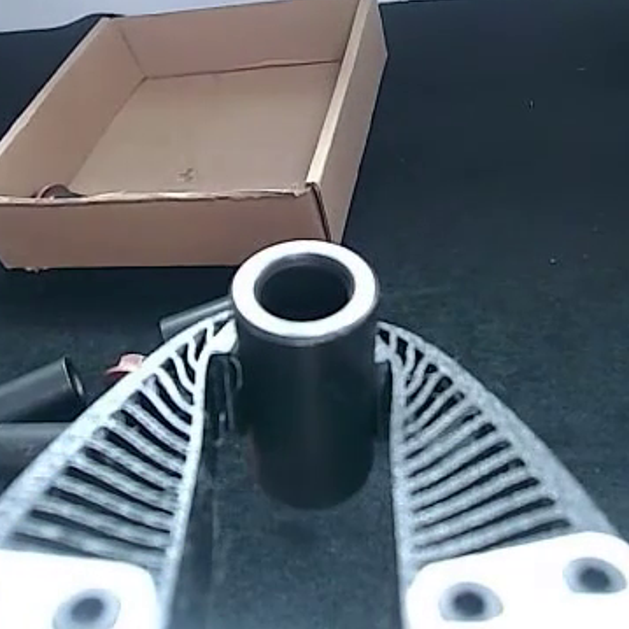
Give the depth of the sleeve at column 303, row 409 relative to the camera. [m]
In camera coordinates, the sleeve at column 303, row 409 has a depth of 0.109 meters.
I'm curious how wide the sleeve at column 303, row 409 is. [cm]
The width across the sleeve at column 303, row 409 works out to 2.0 centimeters.
